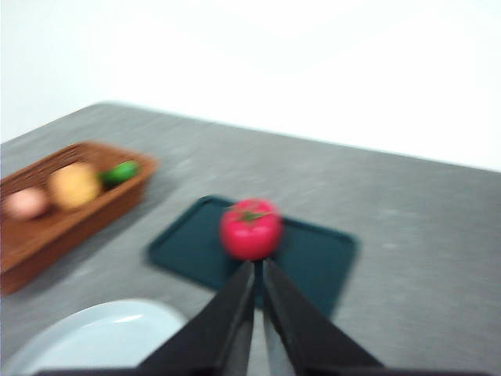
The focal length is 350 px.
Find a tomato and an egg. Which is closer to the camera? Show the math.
Tomato: at (251, 223), depth: about 43.8 cm
Egg: at (27, 204), depth: about 52.6 cm
Comparison: 43.8 < 52.6
Answer: tomato
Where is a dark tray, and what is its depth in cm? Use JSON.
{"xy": [315, 254], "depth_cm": 47.7}
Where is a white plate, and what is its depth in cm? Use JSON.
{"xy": [117, 333], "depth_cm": 38.6}
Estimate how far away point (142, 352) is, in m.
0.367
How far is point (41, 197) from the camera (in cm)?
54.7
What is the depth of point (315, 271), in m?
0.452
